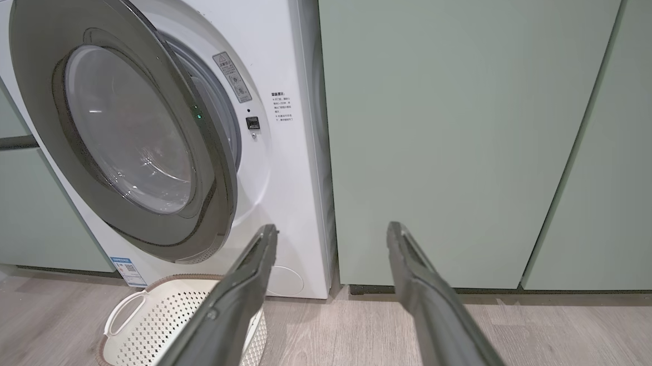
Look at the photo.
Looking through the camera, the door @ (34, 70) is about 46 cm away.
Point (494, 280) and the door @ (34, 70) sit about 100 cm from each other.
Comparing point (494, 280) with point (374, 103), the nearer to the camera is point (374, 103).
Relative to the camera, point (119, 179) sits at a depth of 59 cm.
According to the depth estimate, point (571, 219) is 51 cm from the camera.
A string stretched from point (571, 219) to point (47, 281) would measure 153 cm.
